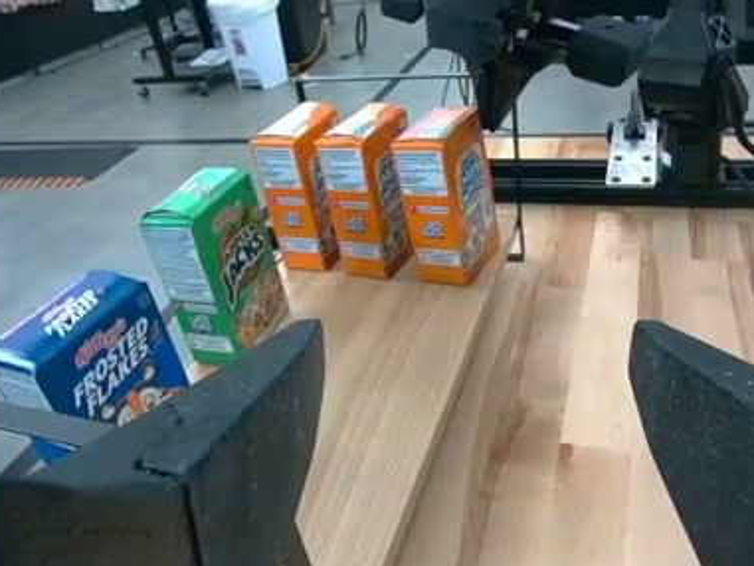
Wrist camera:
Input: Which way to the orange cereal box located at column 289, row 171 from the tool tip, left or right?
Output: For the orange cereal box located at column 289, row 171, it's left.
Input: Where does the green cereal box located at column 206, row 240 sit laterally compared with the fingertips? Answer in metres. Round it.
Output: It comes to 0.15 metres left.
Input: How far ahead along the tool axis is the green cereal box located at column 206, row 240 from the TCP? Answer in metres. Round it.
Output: About 0.29 metres along the axis.
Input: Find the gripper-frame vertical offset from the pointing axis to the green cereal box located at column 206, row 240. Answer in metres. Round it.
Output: The TCP, moving up or down in the end effector's frame to center on the green cereal box located at column 206, row 240, needs to go 0.09 metres down.
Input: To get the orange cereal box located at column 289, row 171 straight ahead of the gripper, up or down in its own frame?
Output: For pointing at the orange cereal box located at column 289, row 171, the required vertical shift in gripper coordinates is down.
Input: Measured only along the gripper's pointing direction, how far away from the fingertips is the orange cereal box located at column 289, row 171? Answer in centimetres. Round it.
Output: 39 centimetres ahead.
